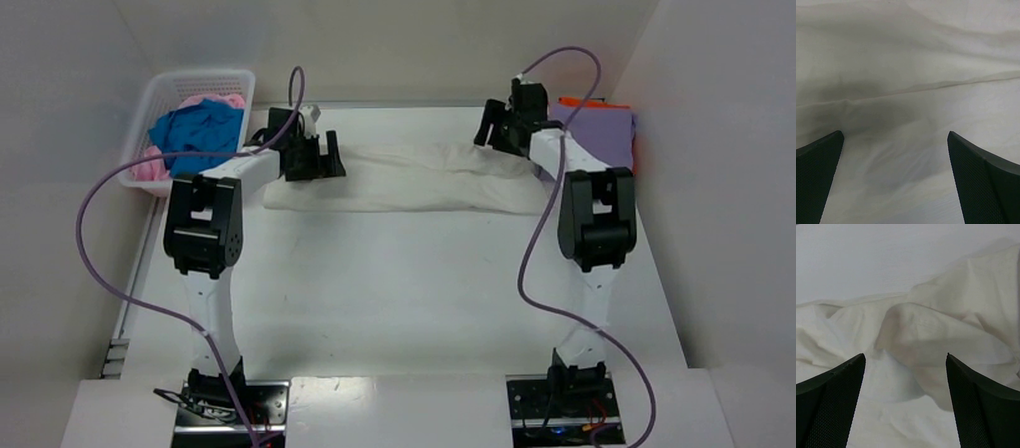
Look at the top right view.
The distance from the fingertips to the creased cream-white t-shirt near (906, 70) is 56 millimeters.
